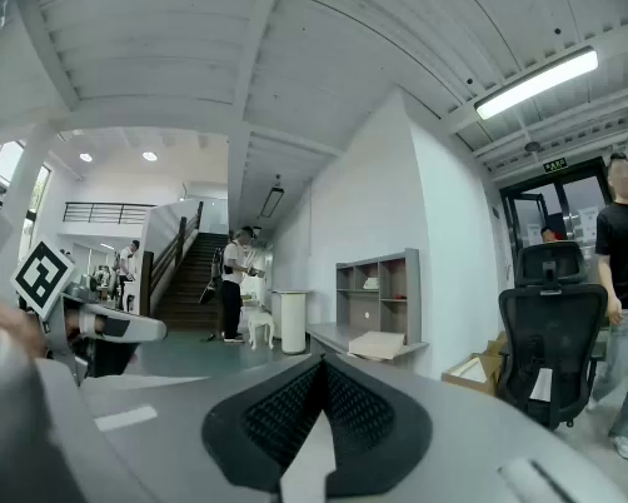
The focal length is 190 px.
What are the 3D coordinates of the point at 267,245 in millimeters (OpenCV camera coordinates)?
(-1472, -182, 5876)

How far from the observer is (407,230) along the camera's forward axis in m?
1.250

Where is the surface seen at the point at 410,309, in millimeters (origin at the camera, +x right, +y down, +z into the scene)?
(587, 351, 1031)

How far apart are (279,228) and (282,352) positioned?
11.059ft

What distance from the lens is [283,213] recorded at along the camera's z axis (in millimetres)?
4400

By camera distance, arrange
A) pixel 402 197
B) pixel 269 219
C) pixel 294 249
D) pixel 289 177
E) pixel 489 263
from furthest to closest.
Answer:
pixel 269 219 → pixel 294 249 → pixel 289 177 → pixel 489 263 → pixel 402 197

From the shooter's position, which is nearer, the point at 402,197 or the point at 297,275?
the point at 402,197

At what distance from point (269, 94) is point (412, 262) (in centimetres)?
199.5

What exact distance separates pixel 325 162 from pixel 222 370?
2904 mm

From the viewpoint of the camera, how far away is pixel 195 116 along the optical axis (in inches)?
63.67

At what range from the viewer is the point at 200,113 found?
1613mm

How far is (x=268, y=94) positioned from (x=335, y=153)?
3.337ft

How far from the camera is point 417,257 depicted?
1128mm

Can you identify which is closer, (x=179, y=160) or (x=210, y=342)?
(x=210, y=342)

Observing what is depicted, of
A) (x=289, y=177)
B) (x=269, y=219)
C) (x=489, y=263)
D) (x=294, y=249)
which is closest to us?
(x=489, y=263)

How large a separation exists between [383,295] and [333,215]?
1.295 m

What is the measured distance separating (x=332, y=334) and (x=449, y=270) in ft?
3.237

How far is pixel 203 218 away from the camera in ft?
20.816

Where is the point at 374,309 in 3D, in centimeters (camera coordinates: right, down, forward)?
(50.4, 48.5, 148.3)

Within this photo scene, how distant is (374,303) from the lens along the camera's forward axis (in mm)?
1490

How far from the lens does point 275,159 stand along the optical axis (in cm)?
262.0

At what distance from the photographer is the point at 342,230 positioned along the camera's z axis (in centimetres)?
207.1
